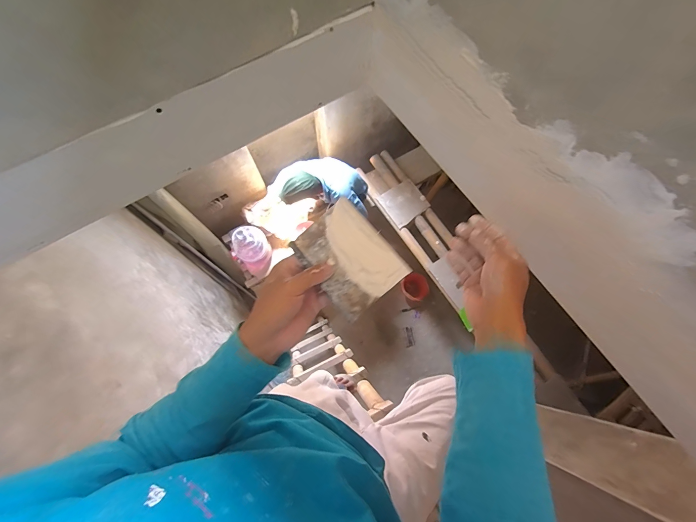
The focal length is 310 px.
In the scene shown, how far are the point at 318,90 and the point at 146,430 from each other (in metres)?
0.60

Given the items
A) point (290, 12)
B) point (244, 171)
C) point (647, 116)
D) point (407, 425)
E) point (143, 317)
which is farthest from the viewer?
point (244, 171)

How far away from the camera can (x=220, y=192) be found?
2.58 m

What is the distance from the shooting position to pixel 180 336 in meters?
1.49

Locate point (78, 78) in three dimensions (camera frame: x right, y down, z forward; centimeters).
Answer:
(-34.6, -23.5, 39.9)

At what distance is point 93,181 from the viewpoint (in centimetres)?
48.9

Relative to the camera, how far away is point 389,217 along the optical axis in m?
2.71

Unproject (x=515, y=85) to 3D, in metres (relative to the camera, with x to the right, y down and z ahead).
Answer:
(0.194, -0.204, 0.361)

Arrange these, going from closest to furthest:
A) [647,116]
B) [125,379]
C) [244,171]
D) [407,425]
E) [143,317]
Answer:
[647,116] → [407,425] → [125,379] → [143,317] → [244,171]

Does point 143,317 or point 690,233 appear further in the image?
point 143,317

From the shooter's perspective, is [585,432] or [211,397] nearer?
[211,397]

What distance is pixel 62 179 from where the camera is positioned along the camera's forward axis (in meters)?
0.46

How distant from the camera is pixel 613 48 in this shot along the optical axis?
0.865 feet

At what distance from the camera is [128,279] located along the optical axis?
140.4 cm

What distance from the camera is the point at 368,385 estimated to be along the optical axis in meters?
1.35

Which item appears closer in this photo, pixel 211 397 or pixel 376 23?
pixel 211 397

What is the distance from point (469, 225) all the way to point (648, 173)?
17.2 cm

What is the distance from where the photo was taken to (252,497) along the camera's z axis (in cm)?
26.2

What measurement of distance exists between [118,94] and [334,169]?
188.2 cm

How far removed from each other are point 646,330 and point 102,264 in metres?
1.66

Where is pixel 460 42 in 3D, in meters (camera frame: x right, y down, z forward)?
(0.143, -0.277, 0.394)

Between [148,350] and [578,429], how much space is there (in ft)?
5.03

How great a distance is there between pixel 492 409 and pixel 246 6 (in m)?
0.56
